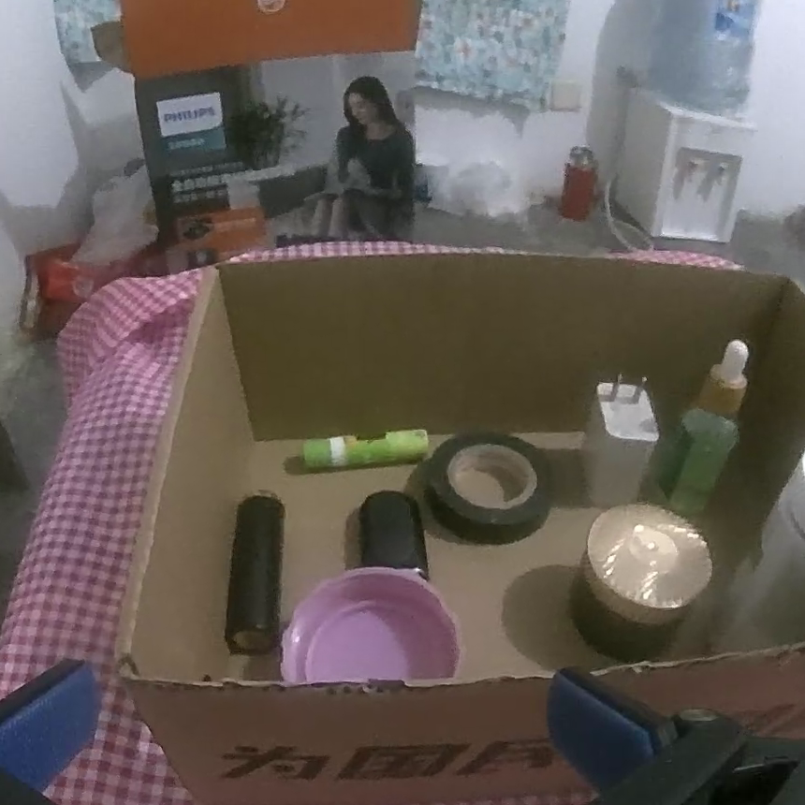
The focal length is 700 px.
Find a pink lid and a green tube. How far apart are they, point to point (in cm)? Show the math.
Pink lid: pixel (367, 628), depth ≈ 26.5 cm
Green tube: pixel (367, 447), depth ≈ 33.9 cm
Gap in the image plane ≈ 7.5 cm
Depth gap = 33.9 - 26.5 = 7.4 cm
Distance = √(gap in the image plane² + depth gap²) = √(7.5² + 7.4²) = 10.5 cm
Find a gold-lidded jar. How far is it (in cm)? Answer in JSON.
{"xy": [648, 572], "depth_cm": 24.9}
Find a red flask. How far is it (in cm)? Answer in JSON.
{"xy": [578, 183], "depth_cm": 146.0}
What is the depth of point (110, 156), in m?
1.537
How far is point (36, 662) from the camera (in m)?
0.280
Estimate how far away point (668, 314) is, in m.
0.298
